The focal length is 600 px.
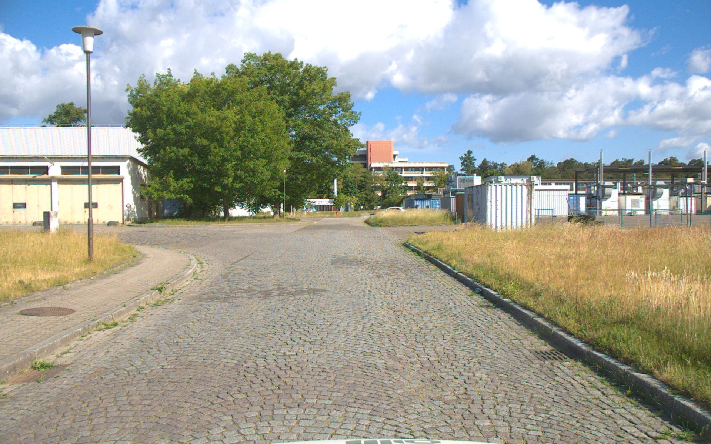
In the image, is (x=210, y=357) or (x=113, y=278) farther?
(x=113, y=278)

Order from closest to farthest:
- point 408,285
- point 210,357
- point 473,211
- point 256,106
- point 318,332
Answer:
1. point 210,357
2. point 318,332
3. point 408,285
4. point 473,211
5. point 256,106

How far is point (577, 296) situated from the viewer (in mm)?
8424

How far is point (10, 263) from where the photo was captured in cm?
1240

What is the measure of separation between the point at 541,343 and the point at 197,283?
26.3 feet

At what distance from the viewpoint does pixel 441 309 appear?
9.32 meters

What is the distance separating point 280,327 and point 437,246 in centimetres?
1260

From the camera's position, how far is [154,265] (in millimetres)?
15539

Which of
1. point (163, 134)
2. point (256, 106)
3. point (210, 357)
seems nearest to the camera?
point (210, 357)

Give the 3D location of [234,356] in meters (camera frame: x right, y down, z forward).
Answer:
(-1.34, 1.39, 6.32)

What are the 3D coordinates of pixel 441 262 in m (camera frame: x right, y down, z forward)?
(2.22, 1.15, 16.47)

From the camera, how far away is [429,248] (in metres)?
19.8

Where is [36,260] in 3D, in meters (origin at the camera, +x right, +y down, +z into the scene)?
(-6.90, 0.86, 12.71)

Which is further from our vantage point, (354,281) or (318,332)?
(354,281)

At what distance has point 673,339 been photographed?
5.96 metres

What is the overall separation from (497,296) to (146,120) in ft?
156

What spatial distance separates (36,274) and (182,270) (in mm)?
3540

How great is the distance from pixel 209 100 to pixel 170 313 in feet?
156

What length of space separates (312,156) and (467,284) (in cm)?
5354

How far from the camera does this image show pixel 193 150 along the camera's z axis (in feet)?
169

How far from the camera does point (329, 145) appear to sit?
210 ft

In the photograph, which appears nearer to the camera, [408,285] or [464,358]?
[464,358]

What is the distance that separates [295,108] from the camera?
63103mm
